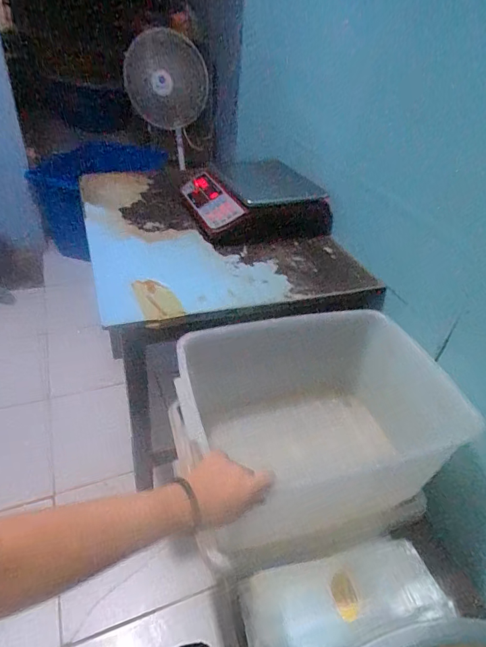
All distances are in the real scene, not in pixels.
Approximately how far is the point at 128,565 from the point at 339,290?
0.892 m

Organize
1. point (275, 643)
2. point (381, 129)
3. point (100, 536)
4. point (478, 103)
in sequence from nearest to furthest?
point (100, 536), point (275, 643), point (478, 103), point (381, 129)

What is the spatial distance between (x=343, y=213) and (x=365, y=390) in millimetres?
460

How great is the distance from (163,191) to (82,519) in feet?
3.042

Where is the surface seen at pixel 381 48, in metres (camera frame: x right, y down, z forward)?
(0.254, -0.507, 0.728)

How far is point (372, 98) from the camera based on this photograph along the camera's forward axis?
847mm

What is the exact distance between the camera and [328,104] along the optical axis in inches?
33.71

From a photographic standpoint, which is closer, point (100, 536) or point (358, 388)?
point (100, 536)

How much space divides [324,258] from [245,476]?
613mm

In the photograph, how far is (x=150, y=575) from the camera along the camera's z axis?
1041 millimetres

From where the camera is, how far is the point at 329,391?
0.858 m

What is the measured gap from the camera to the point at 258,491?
48.5cm

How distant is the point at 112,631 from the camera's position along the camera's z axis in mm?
961

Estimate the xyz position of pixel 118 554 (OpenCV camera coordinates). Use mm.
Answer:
(-127, 236, 404)

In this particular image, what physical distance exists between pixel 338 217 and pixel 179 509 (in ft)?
2.671

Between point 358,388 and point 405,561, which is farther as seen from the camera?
point 358,388

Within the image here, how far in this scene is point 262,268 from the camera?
89.0 cm

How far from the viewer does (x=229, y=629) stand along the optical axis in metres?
0.984

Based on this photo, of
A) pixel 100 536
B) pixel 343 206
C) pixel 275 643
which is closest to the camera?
pixel 100 536

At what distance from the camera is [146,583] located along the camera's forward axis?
1.030 metres

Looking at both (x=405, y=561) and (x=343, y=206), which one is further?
(x=343, y=206)

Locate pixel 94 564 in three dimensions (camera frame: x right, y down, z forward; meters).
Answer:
(-0.147, 0.239, 0.392)
